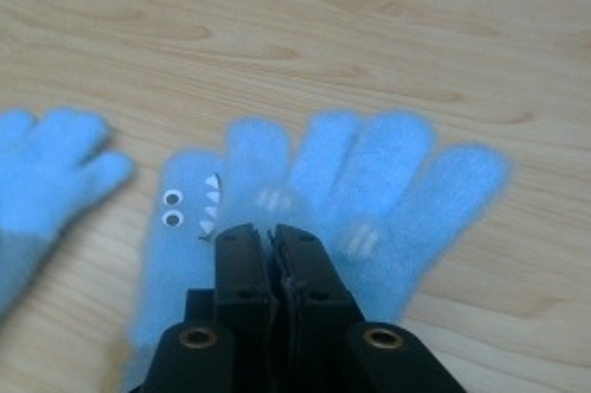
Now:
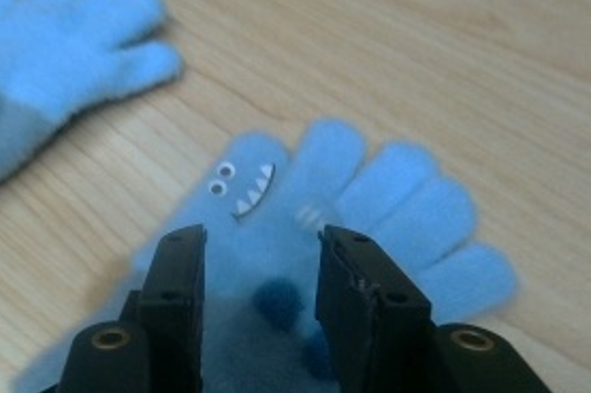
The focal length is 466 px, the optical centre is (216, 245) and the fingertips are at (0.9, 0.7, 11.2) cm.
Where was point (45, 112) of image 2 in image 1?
[39, 233]
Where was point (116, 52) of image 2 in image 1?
[79, 169]
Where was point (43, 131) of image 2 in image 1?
[41, 249]
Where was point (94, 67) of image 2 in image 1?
[66, 186]
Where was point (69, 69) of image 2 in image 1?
[46, 193]
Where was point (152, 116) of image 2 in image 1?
[122, 212]
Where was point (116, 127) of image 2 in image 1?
[95, 229]
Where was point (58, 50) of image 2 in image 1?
[31, 180]
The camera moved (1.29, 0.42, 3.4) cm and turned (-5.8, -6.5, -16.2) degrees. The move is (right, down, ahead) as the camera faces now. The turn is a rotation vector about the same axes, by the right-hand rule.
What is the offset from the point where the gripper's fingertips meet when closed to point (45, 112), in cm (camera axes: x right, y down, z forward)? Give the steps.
Same point in image 1: (39, 233)
Lens distortion: small
With the camera's turn undone = (39, 233) rotated by (5.8, 6.5, 16.2) degrees = (111, 147)
Disparity in x = 111 - 45 = 66 px
Pixels from centre = 111 - 216 = -105 px
Depth = (focal length · move right - pixels from centre · move ahead) / disparity = (466 · 1.29 - (-105) · 3.4) / 66 = (601.14 - (-357)) / 66 = 958.14 / 66 = 14.5 cm
Right of the camera = (x - centre x) · depth / focal length = (45 - 216) · 14.5 / 466 = -5.3 cm
Down from the camera = (y - centre y) · depth / focal length = (112 - 245) · 14.5 / 466 = -4.1 cm
Offset = (right, down, depth) - fingertips = (-5.3, -4.1, 14.5) - (0.9, 0.7, 11.2) = (-6.2, -4.8, 3.3) cm
Is that point where the fingertips would close? no
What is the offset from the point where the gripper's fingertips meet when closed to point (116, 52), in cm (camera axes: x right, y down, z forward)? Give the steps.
Same point in image 1: (79, 169)
Lens distortion: small
With the camera's turn undone = (79, 169) rotated by (5.8, 6.5, 16.2) degrees = (164, 94)
Disparity in x = 164 - 116 = 48 px
Pixels from centre = 164 - 216 = -52 px
Depth = (focal length · move right - pixels from centre · move ahead) / disparity = (466 · 1.29 - (-52) · 3.4) / 48 = (601.14 - (-176.8)) / 48 = 777.94 / 48 = 16.2 cm
Right of the camera = (x - centre x) · depth / focal length = (116 - 216) · 16.2 / 466 = -3.5 cm
Down from the camera = (y - centre y) · depth / focal length = (52 - 245) · 16.2 / 466 = -6.7 cm
Offset = (right, down, depth) - fingertips = (-3.5, -6.7, 16.2) - (0.9, 0.7, 11.2) = (-4.4, -7.4, 5.0) cm
Is that point where the fingertips would close? no
